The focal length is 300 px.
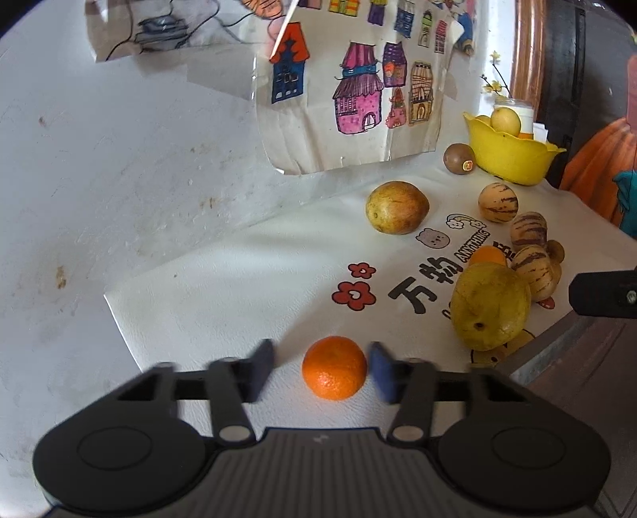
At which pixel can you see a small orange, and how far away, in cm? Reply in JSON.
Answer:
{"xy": [335, 367], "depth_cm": 13.8}

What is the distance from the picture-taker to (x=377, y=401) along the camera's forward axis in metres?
0.15

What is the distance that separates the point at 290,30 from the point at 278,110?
81 millimetres

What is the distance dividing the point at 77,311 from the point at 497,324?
0.31 metres

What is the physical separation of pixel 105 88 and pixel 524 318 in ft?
1.04

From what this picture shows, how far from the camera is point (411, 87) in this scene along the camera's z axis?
33.7 centimetres

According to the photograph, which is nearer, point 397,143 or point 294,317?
point 294,317

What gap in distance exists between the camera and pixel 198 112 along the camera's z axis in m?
0.19

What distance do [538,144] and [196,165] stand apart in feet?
1.65

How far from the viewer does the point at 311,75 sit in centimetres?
23.8

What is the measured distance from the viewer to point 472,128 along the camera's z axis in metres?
0.45

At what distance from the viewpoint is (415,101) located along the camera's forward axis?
1.166 ft

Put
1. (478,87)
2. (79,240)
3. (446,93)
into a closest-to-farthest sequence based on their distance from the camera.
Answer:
(79,240)
(446,93)
(478,87)

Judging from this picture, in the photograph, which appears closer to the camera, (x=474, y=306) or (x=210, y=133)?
(x=474, y=306)

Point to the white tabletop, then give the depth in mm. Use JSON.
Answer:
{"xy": [223, 287], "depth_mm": 212}

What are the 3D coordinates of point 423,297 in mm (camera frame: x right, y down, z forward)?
(78, 16, 217)

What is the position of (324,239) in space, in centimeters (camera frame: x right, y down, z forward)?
(0.3, -3.4, 27.0)

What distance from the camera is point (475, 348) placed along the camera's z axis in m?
0.16

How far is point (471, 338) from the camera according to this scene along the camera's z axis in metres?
0.16
